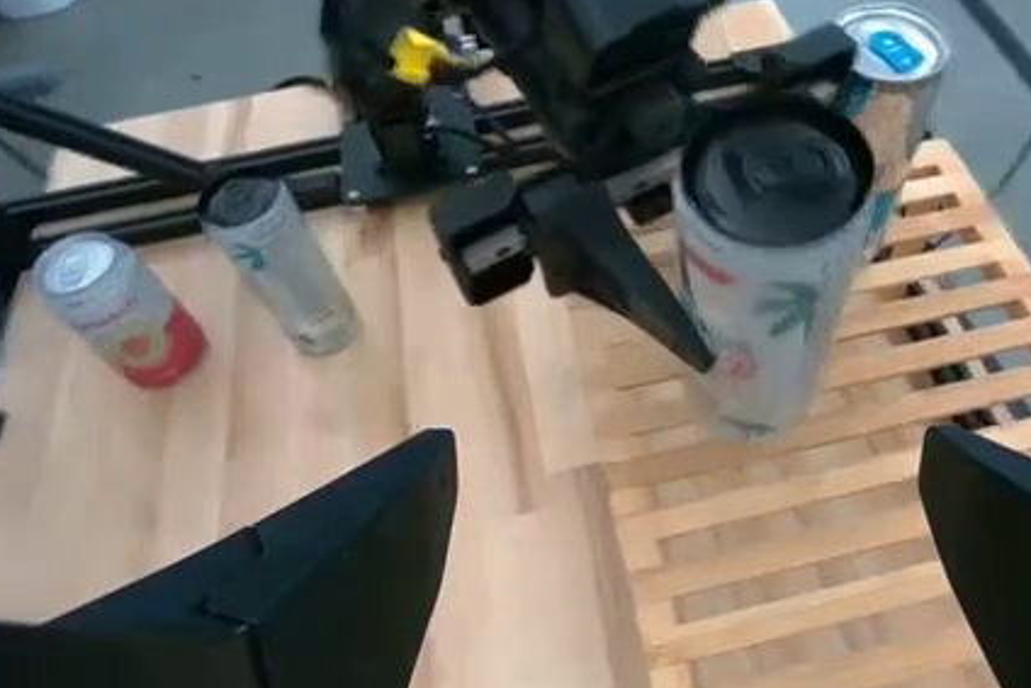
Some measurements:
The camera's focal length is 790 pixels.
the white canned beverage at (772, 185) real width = 6 cm.
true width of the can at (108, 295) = 6 cm.
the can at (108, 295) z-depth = 54 cm.
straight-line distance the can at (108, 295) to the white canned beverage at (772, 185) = 50 cm.
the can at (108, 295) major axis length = 13 cm.
